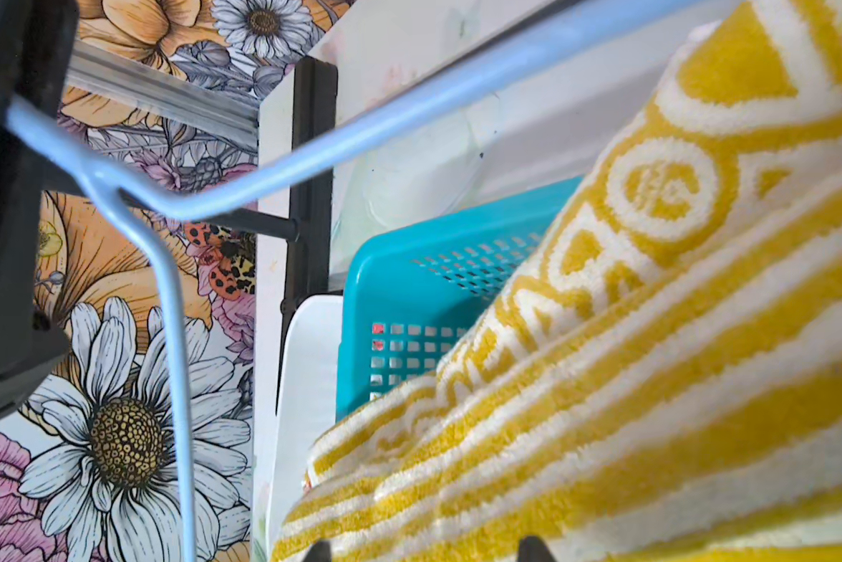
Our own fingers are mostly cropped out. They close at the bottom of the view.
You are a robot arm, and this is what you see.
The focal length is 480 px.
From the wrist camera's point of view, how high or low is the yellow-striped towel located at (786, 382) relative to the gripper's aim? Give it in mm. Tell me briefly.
Estimate: 22 mm up.
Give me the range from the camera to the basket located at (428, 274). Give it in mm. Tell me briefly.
Estimated at 315 mm.
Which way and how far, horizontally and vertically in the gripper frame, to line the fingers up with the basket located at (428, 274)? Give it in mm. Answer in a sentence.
The in-plane displacement from the gripper axis to the basket located at (428, 274) amounts to 1 mm to the right and 48 mm down.
